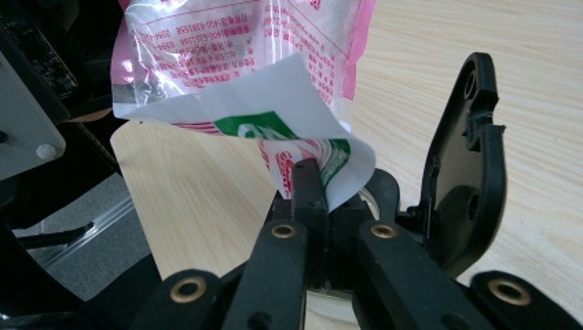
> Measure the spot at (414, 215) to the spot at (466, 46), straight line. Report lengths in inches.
Going straight from the spot at (414, 215) to the spot at (466, 46) covers 11.4 inches.
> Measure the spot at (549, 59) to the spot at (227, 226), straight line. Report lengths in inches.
Going straight from the spot at (549, 59) to the spot at (227, 226) covers 13.8 inches.
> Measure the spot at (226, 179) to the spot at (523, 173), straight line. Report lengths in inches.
Going straight from the spot at (226, 179) to the spot at (523, 173) covers 10.6 inches.
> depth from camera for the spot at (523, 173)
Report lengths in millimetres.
The z-distance from the camera to the spot at (523, 173) is 228 millimetres.
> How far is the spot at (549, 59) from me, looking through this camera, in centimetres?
Looking through the camera, the spot at (549, 59) is about 28.7 centimetres away.
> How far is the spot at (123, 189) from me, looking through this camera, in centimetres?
The spot at (123, 189) appears at a camera distance of 139.6 centimetres.
